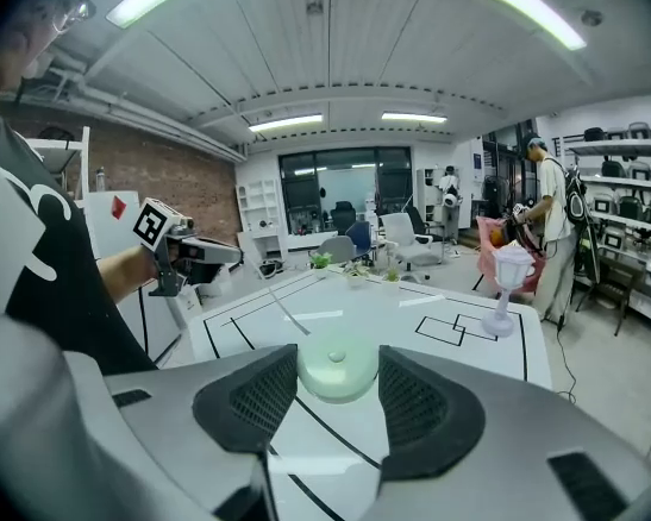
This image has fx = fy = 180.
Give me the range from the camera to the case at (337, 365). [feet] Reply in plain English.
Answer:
From the viewpoint of this photo, the case at (337, 365) is 0.3ft away.
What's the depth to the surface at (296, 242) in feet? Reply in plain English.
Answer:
The surface at (296, 242) appears at a camera distance of 14.4ft.
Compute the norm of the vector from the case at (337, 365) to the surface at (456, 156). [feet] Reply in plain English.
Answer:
The 3D distance between the case at (337, 365) and the surface at (456, 156) comes to 19.2ft.
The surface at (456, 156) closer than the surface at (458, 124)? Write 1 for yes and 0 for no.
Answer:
0
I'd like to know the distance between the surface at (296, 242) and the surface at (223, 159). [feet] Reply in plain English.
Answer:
distance from the surface at (296, 242) to the surface at (223, 159) is roughly 8.8ft
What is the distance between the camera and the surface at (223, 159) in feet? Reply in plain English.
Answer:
In this image, the depth of the surface at (223, 159) is roughly 11.8ft.
